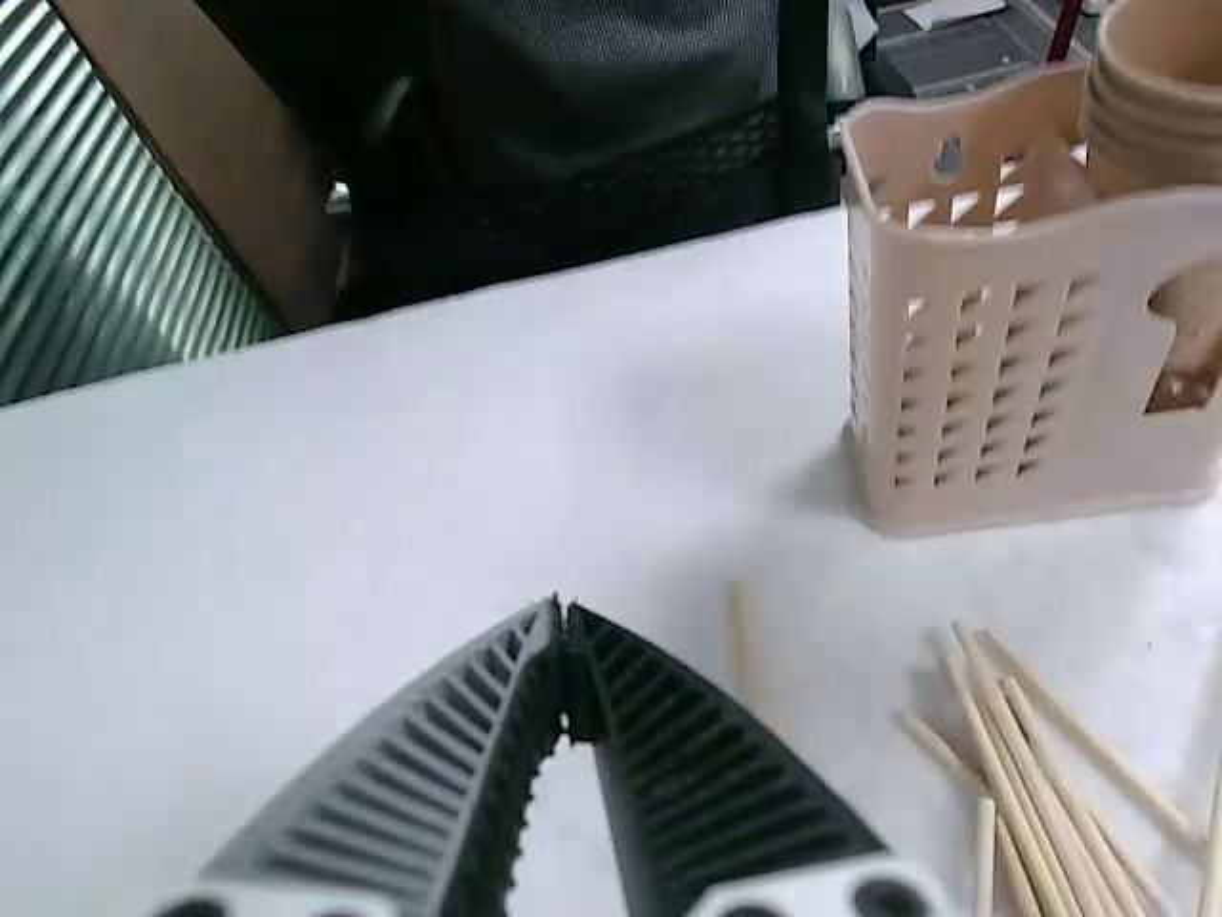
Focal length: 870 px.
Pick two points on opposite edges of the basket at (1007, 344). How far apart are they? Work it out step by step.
Actual size ~ 15.6 cm
Opposite edges: (1032, 77), (1035, 518)
Apparent size = sqrt((1035 - 1032)**2 + (518 - 77)**2) = 441 px
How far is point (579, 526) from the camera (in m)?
0.38
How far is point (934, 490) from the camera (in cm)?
32.2
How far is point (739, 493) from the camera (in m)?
0.37
